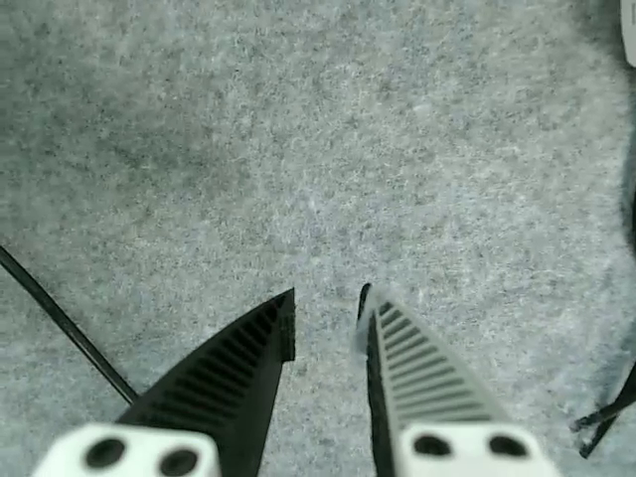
Prompt: Find the real distance, not the image one, between the surface at <146, 57> and the surface at <35, 75>. (in m) Round it. Digits only.
Response: 0.05

Prompt: Which would the camera see as farther away: the surface at <146, 57> or the surface at <39, 403>?
Response: surface at <39, 403>

Prompt: Tell me the distance between the surface at <39, 403> and the surface at <243, 212>. (in m) Round it. Digits only.
Response: 0.14

Prompt: nearer the camera? the surface at <35, 75> or the surface at <34, 367>
Response: surface at <35, 75>

Prompt: depth from camera for the surface at <383, 180>
(in m) Round it. Digits only.
Response: 0.18

Prompt: Estimate the camera's range to the surface at <627, 187>. (in m) Round it. Digits only.
Response: 0.17

Prompt: Estimate how far from the lens the surface at <243, 212> is. (in m) Round it. Digits only.
Response: 0.19

